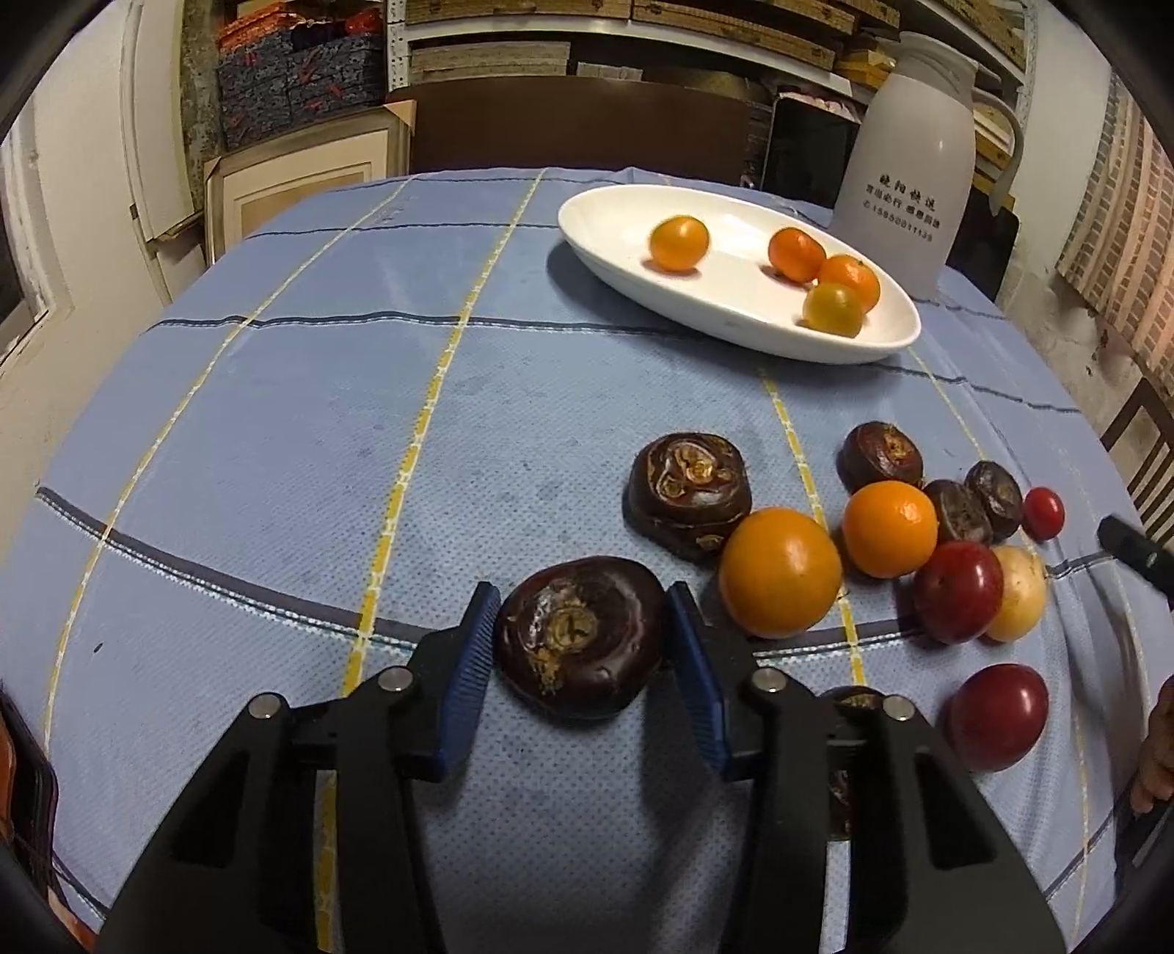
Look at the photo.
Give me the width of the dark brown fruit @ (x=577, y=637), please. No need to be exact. 4cm.
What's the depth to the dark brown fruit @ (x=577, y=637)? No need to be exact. 10cm.
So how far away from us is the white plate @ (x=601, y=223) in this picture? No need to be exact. 28cm.
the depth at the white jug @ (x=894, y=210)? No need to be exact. 29cm.
